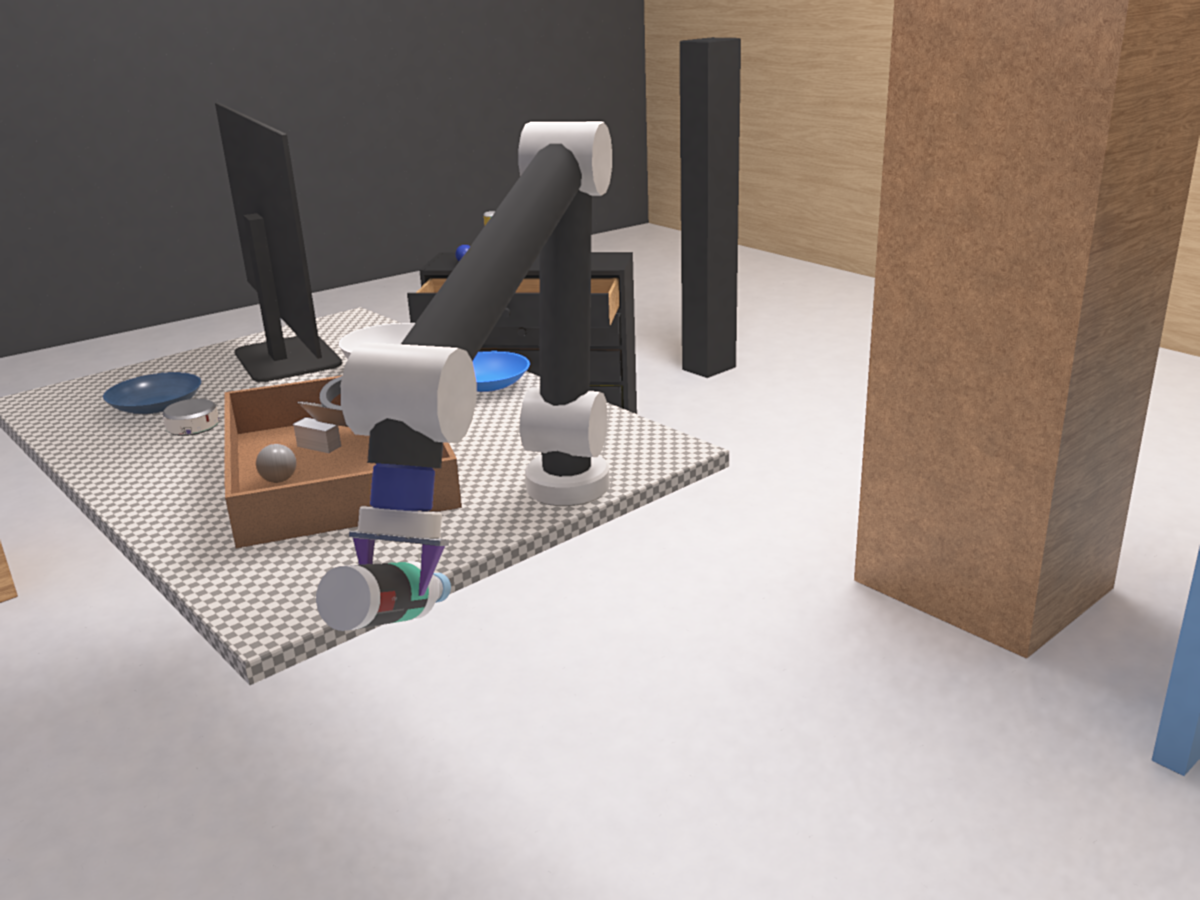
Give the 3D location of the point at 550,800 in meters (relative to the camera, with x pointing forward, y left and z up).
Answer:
(1.935, 0.091, -0.642)

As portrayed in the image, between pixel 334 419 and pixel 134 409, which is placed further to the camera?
pixel 134 409

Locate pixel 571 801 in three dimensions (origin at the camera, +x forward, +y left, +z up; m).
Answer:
(1.931, 0.052, -0.642)

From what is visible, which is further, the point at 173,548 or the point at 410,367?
the point at 173,548

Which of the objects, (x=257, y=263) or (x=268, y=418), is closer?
(x=268, y=418)

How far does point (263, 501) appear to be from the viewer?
1.36m

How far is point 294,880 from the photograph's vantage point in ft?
5.86

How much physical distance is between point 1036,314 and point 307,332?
134.5 centimetres

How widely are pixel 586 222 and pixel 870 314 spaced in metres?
3.34

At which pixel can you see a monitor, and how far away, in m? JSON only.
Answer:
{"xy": [272, 250], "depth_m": 1.920}

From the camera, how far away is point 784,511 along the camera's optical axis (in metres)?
2.91

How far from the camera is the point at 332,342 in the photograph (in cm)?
214.4

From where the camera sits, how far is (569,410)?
141.1 cm

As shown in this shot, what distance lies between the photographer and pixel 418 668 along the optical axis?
2320 millimetres

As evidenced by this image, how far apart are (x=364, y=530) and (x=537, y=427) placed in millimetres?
455

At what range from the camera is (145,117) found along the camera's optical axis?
445.8 cm

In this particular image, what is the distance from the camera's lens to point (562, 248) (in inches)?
53.76

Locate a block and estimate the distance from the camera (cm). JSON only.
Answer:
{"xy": [317, 435], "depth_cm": 163.1}

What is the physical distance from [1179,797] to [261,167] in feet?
6.44
